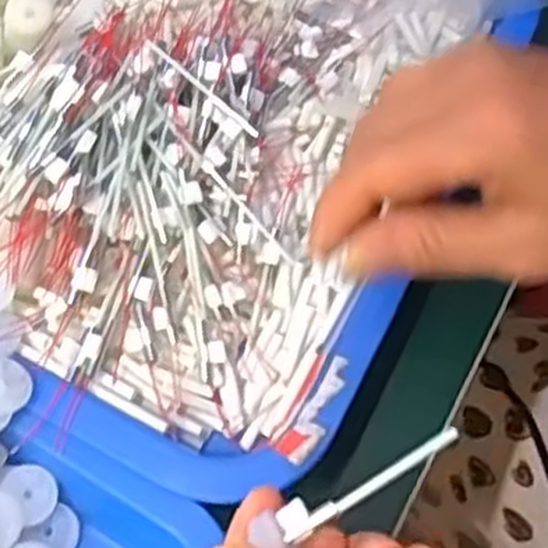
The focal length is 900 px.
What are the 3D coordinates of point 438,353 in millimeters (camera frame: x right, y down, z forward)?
(71, 34, 401)

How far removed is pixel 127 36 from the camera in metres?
0.405

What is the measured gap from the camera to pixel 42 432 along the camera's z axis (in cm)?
33.3

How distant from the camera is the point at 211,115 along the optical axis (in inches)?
14.47

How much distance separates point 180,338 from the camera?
0.367 m

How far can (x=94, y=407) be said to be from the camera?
0.336 meters

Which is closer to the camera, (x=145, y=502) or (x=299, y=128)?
(x=145, y=502)

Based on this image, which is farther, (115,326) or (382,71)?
(382,71)

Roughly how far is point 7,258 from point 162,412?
8.4cm

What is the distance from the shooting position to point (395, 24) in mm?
412

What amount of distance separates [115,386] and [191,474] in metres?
0.047

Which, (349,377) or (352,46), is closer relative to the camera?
(349,377)

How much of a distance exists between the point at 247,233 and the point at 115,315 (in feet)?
0.203

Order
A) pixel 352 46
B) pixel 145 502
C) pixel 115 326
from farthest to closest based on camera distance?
1. pixel 352 46
2. pixel 115 326
3. pixel 145 502

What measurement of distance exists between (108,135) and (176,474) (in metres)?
0.135

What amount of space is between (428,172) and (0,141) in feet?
0.579

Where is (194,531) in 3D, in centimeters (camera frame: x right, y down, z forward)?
(-2.8, 8.8, 32.1)

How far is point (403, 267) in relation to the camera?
0.300m

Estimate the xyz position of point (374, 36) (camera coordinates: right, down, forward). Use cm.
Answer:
(4.6, -10.8, 40.3)

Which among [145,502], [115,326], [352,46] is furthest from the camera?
[352,46]

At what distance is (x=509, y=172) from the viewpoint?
0.275 m

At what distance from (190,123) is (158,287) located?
0.230 feet

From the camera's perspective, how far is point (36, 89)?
0.364 meters
